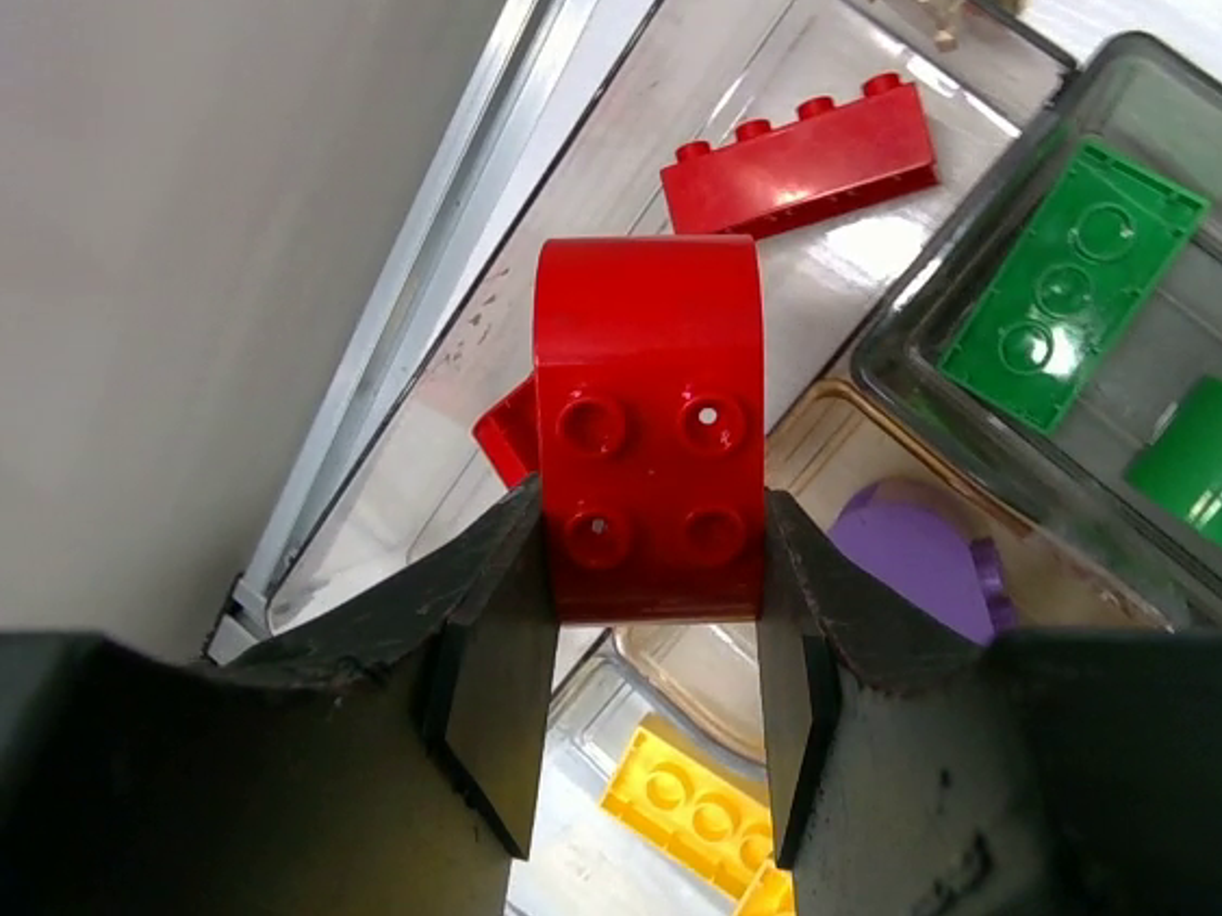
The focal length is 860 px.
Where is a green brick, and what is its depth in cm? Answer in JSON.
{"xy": [1097, 246], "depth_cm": 19.9}
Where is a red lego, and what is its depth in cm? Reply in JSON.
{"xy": [856, 155], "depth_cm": 19.3}
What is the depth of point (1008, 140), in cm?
21.2
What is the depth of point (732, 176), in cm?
20.3
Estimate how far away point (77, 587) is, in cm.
28.5
